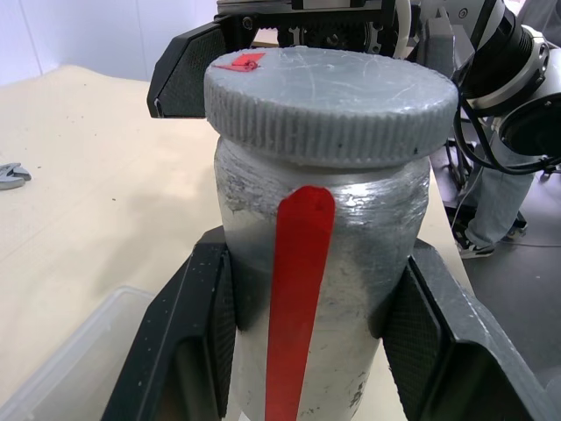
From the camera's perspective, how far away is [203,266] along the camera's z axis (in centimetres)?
7.0

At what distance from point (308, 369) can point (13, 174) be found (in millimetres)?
426

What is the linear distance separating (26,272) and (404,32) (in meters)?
0.310

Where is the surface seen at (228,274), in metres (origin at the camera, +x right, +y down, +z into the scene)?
(-0.011, 0.013, 0.074)

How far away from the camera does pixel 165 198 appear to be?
0.364 meters

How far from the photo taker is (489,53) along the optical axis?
0.241m

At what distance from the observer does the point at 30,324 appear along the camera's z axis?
23.4cm

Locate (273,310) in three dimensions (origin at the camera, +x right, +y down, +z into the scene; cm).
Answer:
(-0.1, 2.0, 6.9)

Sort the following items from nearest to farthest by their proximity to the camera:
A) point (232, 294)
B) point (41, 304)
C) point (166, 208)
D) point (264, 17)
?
point (232, 294) < point (264, 17) < point (41, 304) < point (166, 208)

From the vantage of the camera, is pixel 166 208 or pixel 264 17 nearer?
pixel 264 17

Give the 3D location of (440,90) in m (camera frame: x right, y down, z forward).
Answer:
(0.029, -0.022, 0.062)

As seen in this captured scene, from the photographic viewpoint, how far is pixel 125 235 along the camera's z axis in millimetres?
315

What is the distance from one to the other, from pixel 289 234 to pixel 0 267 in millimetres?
314

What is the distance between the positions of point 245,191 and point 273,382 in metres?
0.048

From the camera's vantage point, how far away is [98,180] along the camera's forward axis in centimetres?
38.4

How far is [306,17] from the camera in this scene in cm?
12.8

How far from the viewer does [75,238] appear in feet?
1.008

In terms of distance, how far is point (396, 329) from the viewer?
76 mm

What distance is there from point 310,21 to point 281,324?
0.111m

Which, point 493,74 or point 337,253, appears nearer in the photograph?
point 337,253

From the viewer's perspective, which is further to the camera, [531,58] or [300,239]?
[531,58]

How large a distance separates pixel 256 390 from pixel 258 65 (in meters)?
0.078

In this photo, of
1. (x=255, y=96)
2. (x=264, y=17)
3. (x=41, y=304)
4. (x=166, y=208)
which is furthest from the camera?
(x=166, y=208)
